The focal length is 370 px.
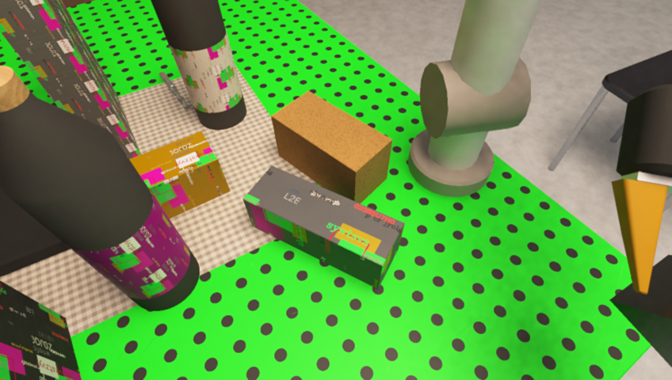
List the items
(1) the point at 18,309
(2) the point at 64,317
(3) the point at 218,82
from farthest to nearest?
(3) the point at 218,82
(2) the point at 64,317
(1) the point at 18,309

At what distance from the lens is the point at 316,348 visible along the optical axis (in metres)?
0.436

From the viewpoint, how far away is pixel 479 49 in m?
0.406

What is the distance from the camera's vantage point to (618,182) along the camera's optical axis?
235 mm

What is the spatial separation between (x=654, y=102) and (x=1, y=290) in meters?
0.561

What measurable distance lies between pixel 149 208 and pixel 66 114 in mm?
112

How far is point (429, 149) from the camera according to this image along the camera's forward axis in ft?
1.870

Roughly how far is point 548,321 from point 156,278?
46.1 centimetres

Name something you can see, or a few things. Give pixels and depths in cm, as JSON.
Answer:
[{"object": "box", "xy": [332, 146], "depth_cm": 51.2}]

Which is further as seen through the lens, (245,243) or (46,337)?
(245,243)

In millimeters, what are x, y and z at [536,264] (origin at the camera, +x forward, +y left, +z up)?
(497, -268, -99)

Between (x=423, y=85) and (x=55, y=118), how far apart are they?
16.27 inches

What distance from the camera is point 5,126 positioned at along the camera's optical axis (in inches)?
10.09

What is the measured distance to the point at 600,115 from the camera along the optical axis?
1.818 m

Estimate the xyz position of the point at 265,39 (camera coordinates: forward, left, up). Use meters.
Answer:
(0.841, 0.160, 0.339)

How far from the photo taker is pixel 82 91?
508 mm

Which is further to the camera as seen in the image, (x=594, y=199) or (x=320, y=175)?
(x=594, y=199)

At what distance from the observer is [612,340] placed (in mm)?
436
